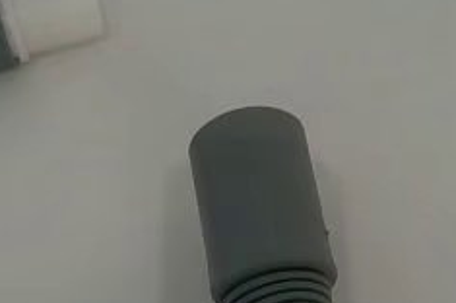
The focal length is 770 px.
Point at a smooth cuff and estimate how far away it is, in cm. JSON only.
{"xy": [257, 191], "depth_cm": 16.6}
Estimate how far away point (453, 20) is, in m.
0.205
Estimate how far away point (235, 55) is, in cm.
20.2
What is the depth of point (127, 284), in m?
0.172
